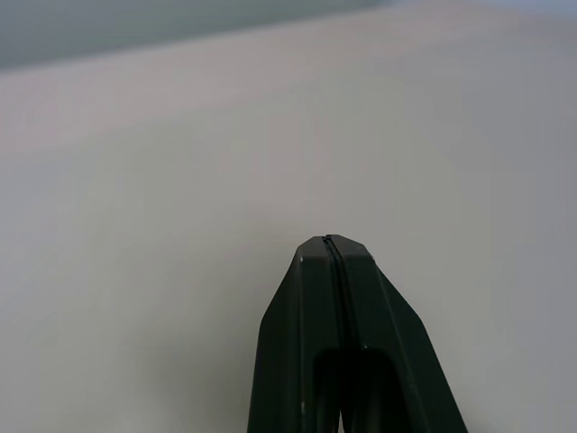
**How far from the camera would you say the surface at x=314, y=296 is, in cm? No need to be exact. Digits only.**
7

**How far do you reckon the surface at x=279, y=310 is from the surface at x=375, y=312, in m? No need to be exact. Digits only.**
0.02

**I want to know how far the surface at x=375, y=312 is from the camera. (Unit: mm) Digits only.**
64

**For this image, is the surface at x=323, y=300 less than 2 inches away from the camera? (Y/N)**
N.

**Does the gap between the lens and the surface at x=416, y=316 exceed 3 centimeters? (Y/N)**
Y.

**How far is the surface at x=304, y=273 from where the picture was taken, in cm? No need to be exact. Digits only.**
7

